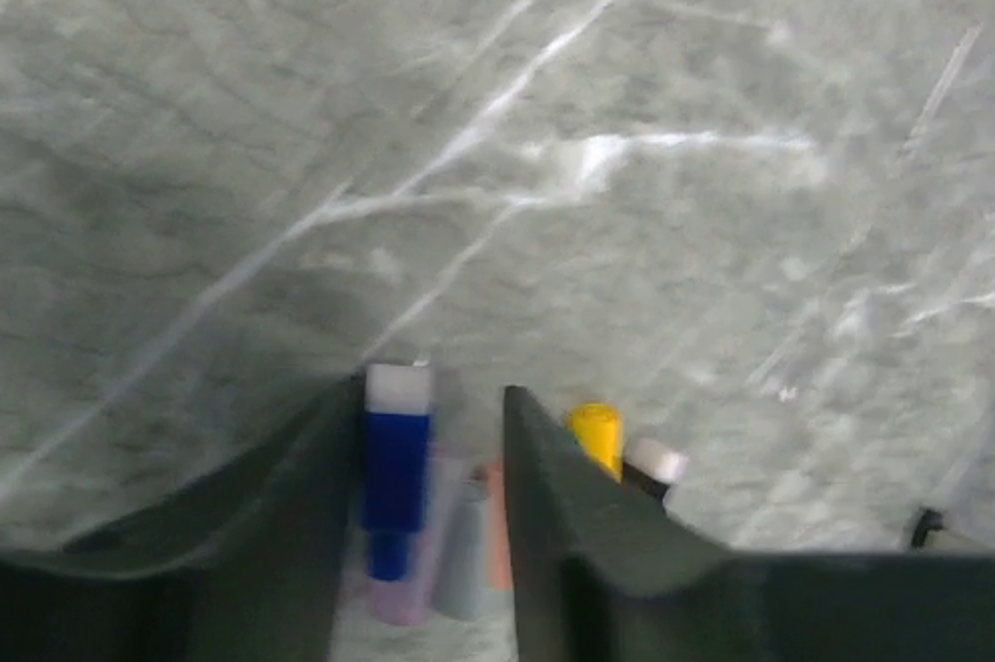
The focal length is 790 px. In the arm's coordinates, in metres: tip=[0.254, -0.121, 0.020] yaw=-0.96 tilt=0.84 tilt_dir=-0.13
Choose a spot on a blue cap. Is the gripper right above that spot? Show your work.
Blue cap: at (389, 547)
Going straight down, the gripper lands at: (421, 395)
Offset right in the picture ≈ -0.010 m
Offset up in the picture ≈ -0.028 m
Picture right, in the arm's axes = (cos(yaw), sin(yaw)) = (cos(-0.96), sin(-0.96)) = (0.574, -0.819)
Picture up, in the arm's axes = (-sin(yaw), cos(yaw)) = (0.819, 0.574)
Move = offset right × picture right + offset up × picture up = -0.010 × (0.574, -0.819) + (-0.028) × (0.819, 0.574) = (-0.029, -0.008) m
Goal = tip + move = (0.254, -0.121) + (-0.029, -0.008) = (0.225, -0.129) m
Distance to move = √((-0.029)² + (-0.008)²) = 0.030 m
Lined up (within 0.02 m)? 0.030 ≥ 0.02, so no
